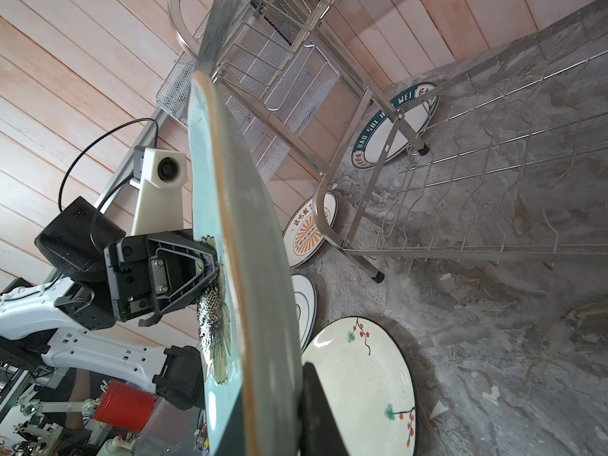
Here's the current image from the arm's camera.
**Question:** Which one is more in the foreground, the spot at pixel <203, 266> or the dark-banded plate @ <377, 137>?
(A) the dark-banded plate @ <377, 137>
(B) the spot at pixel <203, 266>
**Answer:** B

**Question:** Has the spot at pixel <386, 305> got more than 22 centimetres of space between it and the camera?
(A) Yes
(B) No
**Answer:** A

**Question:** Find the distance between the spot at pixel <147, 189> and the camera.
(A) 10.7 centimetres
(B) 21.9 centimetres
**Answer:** B

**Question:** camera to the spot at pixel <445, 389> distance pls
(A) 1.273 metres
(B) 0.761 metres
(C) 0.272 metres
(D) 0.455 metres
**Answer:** C

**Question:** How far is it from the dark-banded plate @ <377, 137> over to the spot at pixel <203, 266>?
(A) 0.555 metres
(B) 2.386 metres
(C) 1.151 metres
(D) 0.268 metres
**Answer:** A

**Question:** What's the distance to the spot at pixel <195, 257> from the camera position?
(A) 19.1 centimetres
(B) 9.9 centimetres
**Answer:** A

